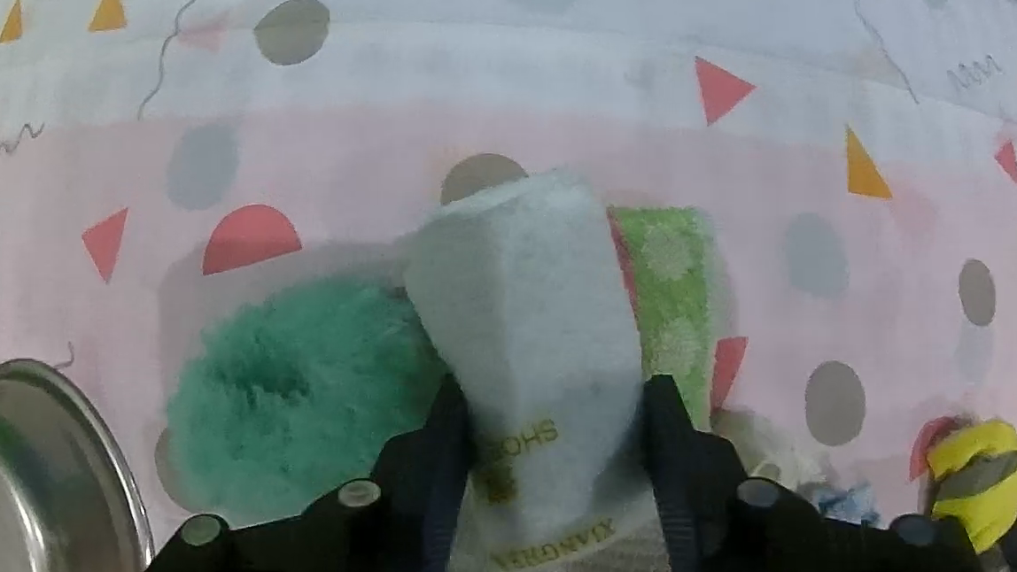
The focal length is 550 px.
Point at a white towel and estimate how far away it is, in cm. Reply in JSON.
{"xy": [533, 323], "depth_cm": 10.7}
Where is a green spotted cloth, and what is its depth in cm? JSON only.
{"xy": [675, 288], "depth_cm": 15.3}
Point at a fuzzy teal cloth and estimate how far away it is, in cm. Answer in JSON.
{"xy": [290, 385], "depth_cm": 12.0}
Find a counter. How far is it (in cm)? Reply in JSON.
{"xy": [476, 49], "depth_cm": 18.7}
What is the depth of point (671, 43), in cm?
19.9
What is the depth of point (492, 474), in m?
0.099
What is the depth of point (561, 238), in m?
0.113
